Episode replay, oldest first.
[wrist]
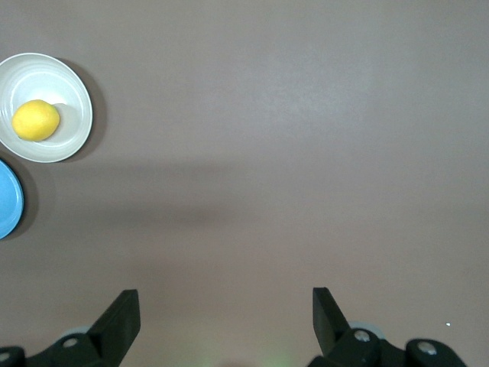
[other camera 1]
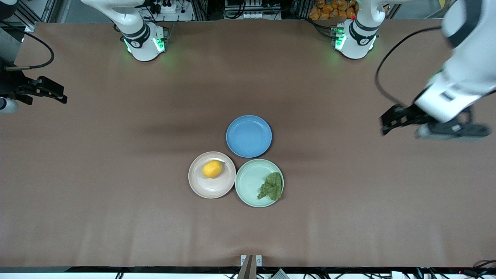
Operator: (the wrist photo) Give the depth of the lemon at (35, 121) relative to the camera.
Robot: 50.9 centimetres
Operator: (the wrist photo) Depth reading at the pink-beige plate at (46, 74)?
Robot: 55.0 centimetres
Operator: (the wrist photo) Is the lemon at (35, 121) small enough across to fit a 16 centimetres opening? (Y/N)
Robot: Y
